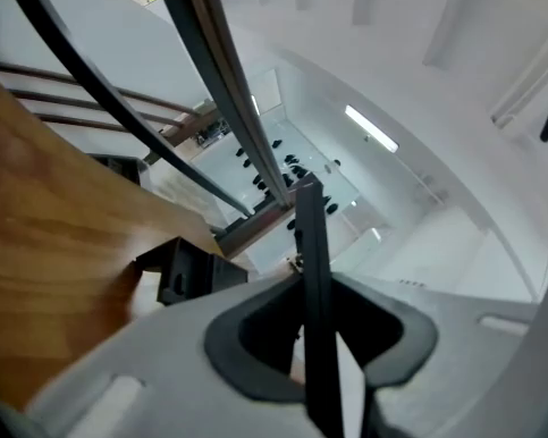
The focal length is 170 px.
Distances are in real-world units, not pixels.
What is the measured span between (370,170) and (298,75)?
8.636 ft

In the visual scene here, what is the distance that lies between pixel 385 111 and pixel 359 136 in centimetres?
236.5

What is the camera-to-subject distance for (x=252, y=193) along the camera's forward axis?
3.589 metres

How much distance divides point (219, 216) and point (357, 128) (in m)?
3.595

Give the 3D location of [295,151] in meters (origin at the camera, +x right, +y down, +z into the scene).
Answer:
(0.467, -1.563, 3.752)

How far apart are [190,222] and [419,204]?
407.6cm

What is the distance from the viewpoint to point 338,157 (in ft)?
11.175

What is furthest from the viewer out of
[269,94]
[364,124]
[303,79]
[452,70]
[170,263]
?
[269,94]

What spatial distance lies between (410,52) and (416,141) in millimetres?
1940

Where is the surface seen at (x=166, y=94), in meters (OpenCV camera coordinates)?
(-1.149, -1.170, 1.373)

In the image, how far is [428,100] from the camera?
1.137 m

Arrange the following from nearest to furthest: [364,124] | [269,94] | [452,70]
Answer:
1. [452,70]
2. [364,124]
3. [269,94]

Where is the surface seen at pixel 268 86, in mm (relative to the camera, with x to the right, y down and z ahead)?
(-255, -2957, 3236)

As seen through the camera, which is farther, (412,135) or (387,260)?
(387,260)

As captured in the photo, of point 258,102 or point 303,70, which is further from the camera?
point 258,102

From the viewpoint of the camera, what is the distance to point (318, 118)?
3628mm

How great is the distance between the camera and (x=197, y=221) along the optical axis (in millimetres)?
485

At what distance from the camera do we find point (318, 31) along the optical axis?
1.800 metres

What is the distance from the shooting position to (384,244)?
2.938m

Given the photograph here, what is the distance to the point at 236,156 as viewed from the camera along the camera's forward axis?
3821mm

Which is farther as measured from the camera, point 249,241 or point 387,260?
point 387,260

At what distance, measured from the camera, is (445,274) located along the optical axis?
1.106 meters

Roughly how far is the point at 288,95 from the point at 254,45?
1359 millimetres
